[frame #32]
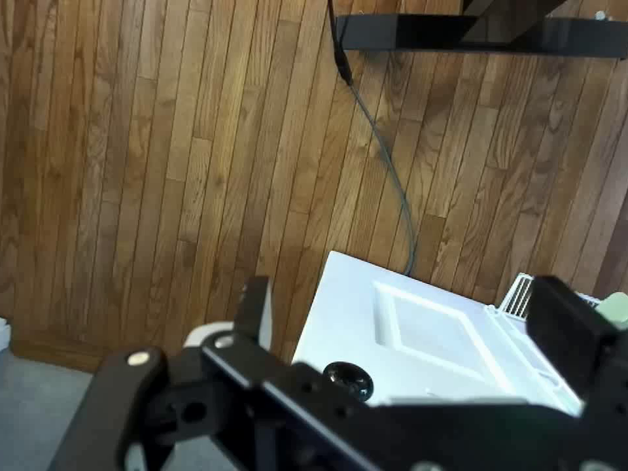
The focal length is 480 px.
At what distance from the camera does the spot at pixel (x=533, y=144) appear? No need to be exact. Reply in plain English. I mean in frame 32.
That's 1156mm.
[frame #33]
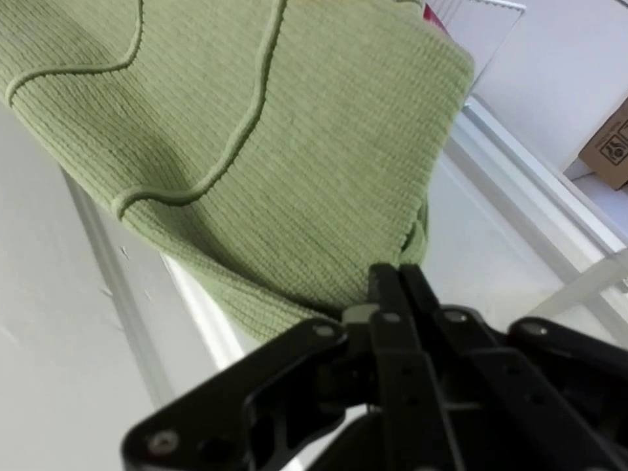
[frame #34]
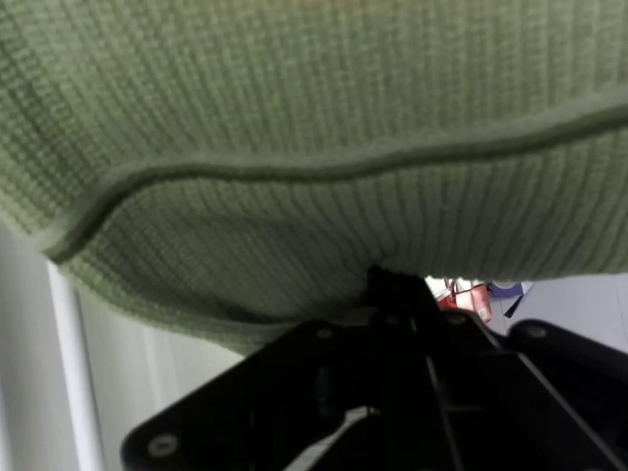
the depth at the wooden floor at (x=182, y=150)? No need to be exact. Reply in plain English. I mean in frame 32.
Its depth is about 1248mm.
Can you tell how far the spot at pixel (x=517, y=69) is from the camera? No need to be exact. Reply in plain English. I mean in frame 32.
Around 1125mm.
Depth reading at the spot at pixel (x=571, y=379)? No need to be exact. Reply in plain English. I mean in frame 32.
Approximately 135mm.
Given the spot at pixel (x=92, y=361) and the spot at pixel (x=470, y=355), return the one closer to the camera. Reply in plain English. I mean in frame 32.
That's the spot at pixel (x=470, y=355).
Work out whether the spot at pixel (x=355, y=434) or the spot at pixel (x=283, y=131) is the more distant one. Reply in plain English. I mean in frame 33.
The spot at pixel (x=283, y=131) is deeper.
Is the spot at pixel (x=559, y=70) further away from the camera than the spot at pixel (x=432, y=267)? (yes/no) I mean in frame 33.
yes
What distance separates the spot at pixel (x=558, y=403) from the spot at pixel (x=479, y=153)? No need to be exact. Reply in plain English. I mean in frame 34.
I get 52mm.
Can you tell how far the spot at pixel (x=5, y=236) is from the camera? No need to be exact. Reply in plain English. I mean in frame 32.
Estimated at 1371mm.
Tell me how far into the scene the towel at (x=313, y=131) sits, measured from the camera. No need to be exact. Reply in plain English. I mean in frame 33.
Somewhere near 174mm.
